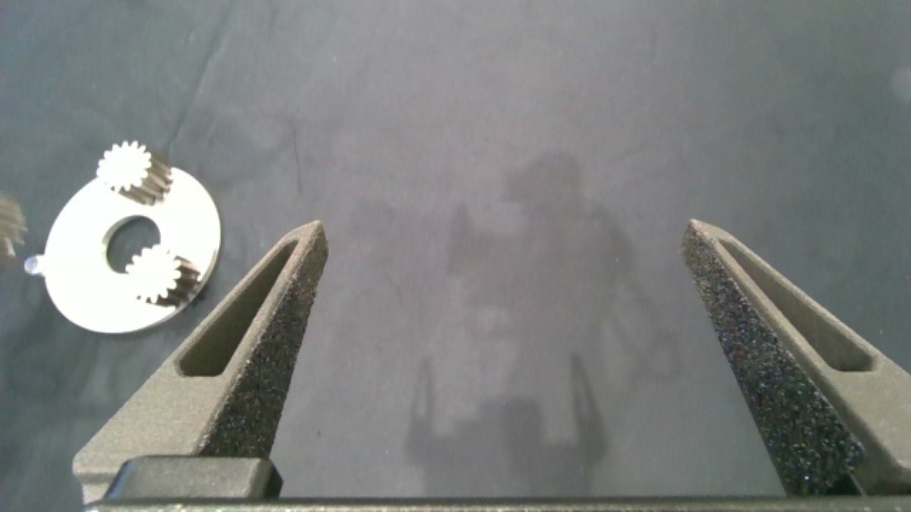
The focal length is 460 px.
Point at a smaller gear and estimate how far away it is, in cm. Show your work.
Location: (134, 172)
Edges: (124, 195), (146, 150)
Apparent size = sqrt((146 - 124)^2 + (195 - 150)^2) = 50 px
True size ≈ 3.8 cm
Depth = focal length * true size / apparent size = 460 * 3.8 / 50 = 35.0 cm
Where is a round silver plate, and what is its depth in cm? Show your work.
Location: (93, 292)
Edges: (41, 264), (220, 240)
Apparent size = sqrt((220 - 41)^2 + (264 - 240)^2) = 181 px
True size ≈ 14.5 cm
Depth = focal length * true size / apparent size = 460 * 14.5 / 181 = 36.9 cm
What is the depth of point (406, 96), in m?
0.401
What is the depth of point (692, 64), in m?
0.392
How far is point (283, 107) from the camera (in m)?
0.406
